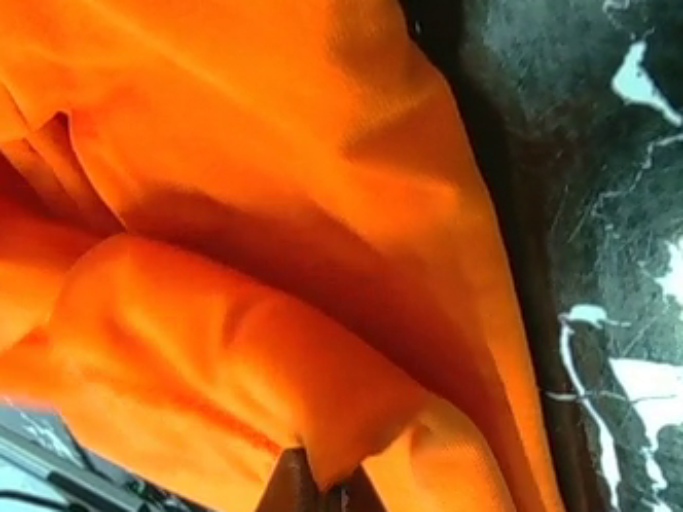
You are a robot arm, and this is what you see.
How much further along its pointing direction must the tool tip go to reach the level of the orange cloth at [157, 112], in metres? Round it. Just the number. 0.04
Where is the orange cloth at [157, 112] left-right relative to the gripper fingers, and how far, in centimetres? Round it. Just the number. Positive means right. -3
